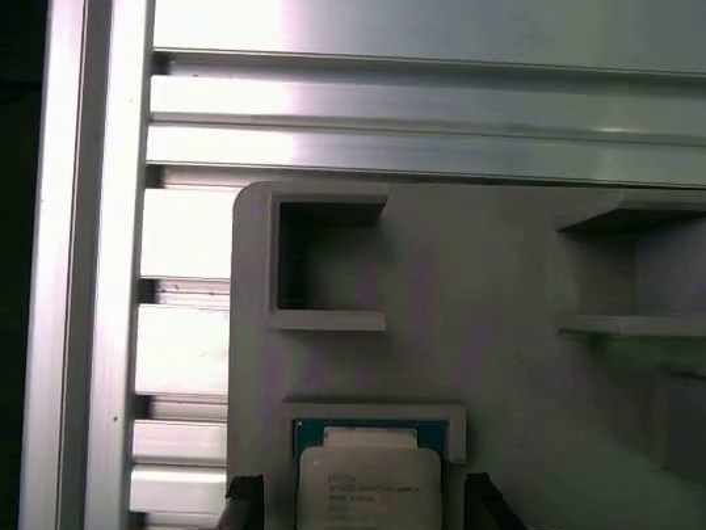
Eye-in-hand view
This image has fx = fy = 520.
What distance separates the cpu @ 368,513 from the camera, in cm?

15.4 centimetres

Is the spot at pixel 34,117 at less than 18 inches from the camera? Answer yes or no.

No

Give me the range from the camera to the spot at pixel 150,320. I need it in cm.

17.7 centimetres

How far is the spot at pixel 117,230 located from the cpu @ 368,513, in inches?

4.9 inches

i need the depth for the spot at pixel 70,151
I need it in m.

0.177 metres

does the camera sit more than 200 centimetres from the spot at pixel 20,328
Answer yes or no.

No

